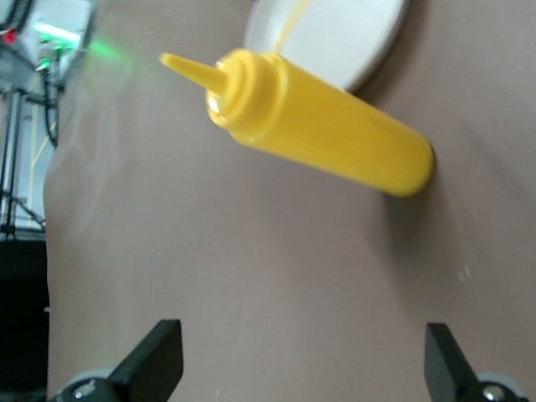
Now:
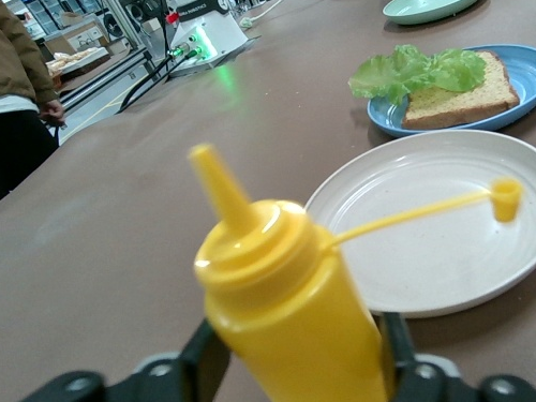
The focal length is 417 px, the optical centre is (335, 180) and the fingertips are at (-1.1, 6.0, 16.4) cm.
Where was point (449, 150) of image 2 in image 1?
out of view
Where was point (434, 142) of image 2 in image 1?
out of view
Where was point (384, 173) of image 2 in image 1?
[277, 12]
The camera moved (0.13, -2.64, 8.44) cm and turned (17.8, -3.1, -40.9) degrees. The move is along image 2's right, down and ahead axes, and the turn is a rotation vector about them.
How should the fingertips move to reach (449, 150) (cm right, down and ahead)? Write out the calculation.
Match in image 1: out of view, so can't triangulate
Estimated depth ≈ 37.1 cm
Right of the camera = (x - centre x) × depth / focal length = (449 - 335) × 37.1 / 417 = 10.1 cm
Down from the camera = (y - centre y) × depth / focal length = (150 - 180) × 37.1 / 417 = -2.7 cm
From the fingertips = (right, down, depth) - fingertips = (10.1, -2.7, 37.1) - (-1.1, 6.0, 16.4) = (11.2, -8.7, 20.7) cm
Between the fingers? no
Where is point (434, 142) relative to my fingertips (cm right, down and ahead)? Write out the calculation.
Match in image 1: out of view, so can't triangulate
Estimated depth ≈ 38.0 cm
Right of the camera = (x - centre x) × depth / focal length = (434 - 335) × 38.0 / 417 = 9.0 cm
Down from the camera = (y - centre y) × depth / focal length = (142 - 180) × 38.0 / 417 = -3.5 cm
From the fingertips = (right, down, depth) - fingertips = (9.0, -3.5, 38.0) - (-1.1, 6.0, 16.4) = (10.1, -9.5, 21.6) cm
Between the fingers? no
